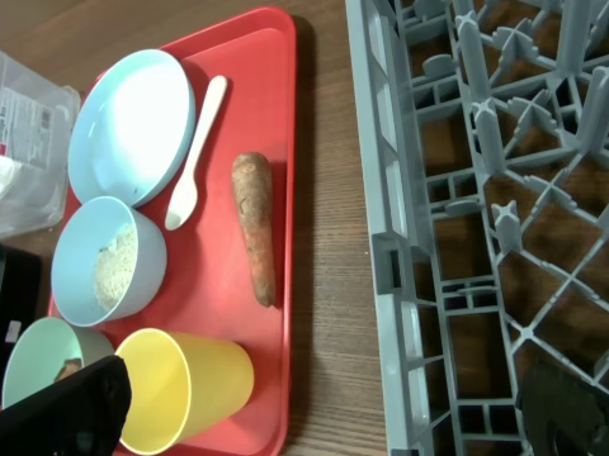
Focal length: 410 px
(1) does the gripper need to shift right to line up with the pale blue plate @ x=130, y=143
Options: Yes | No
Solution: No
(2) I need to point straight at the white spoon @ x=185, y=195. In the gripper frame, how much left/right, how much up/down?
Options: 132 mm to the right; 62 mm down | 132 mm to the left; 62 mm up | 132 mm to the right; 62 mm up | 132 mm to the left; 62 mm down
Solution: 132 mm to the left; 62 mm down
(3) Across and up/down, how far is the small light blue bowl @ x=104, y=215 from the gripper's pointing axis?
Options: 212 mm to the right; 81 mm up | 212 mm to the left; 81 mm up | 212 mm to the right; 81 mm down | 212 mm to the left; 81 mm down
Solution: 212 mm to the left; 81 mm down
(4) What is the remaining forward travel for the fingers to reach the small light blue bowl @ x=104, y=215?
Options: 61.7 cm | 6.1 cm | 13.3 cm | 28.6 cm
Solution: 28.6 cm
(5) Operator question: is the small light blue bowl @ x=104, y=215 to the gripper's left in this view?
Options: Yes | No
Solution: Yes
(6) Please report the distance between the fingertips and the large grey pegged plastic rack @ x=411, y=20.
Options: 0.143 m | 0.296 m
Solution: 0.296 m
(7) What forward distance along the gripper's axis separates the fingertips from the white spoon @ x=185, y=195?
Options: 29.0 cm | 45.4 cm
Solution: 29.0 cm
